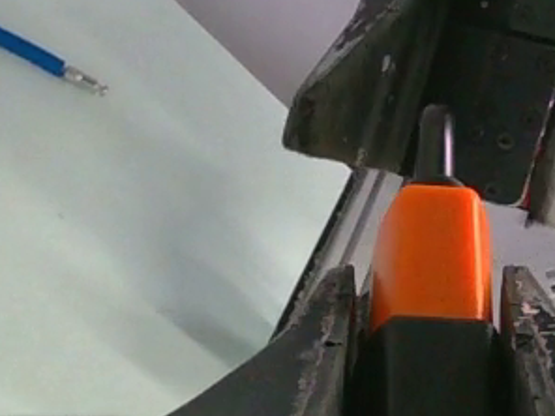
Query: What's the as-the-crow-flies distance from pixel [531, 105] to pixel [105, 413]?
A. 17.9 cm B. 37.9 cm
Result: B
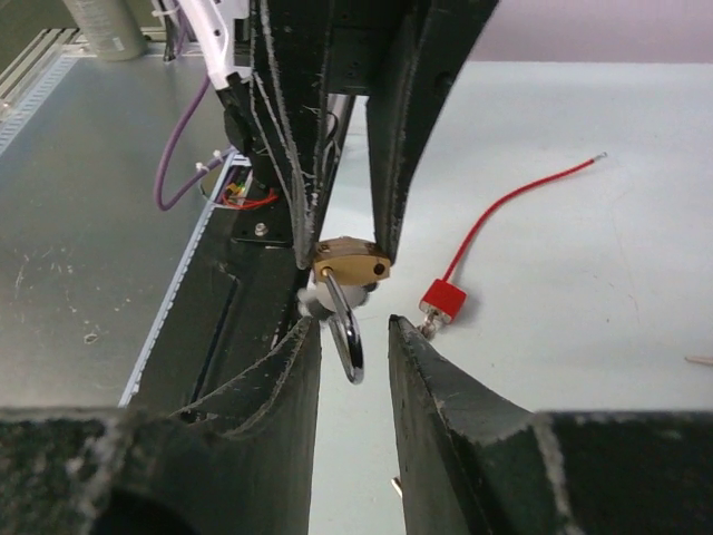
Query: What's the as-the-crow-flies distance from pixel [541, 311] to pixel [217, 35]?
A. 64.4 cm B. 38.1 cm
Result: B
